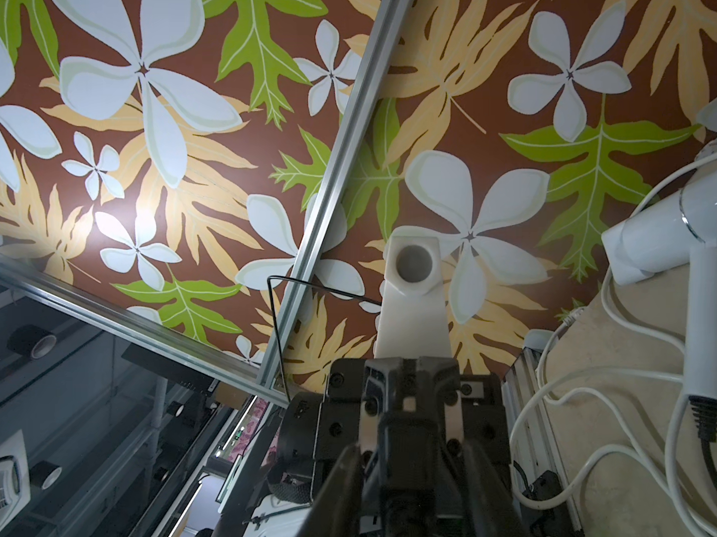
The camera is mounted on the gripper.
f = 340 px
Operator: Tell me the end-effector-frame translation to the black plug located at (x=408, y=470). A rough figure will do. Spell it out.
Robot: zero millimetres left, one millimetre down and one millimetre back
